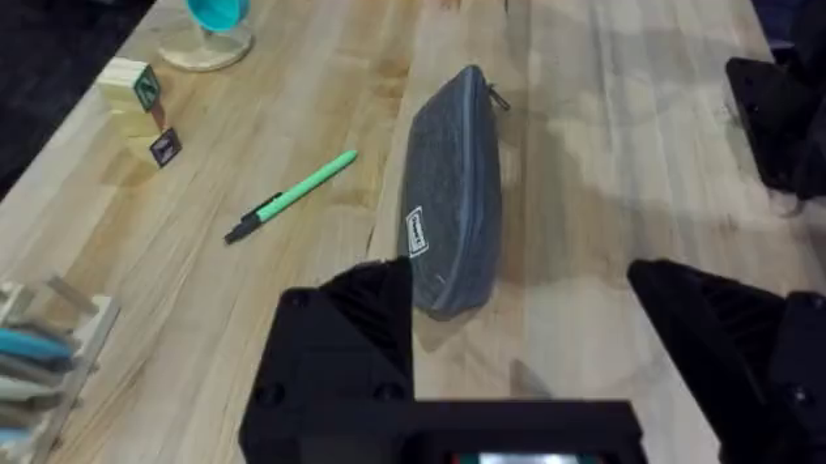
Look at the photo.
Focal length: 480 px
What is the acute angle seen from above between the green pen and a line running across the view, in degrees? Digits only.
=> 45
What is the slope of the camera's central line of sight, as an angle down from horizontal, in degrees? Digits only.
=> 57
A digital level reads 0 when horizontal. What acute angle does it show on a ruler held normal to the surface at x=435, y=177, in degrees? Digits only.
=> 32
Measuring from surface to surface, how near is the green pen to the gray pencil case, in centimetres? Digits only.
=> 5.1
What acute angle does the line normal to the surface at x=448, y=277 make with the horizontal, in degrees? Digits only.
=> 31
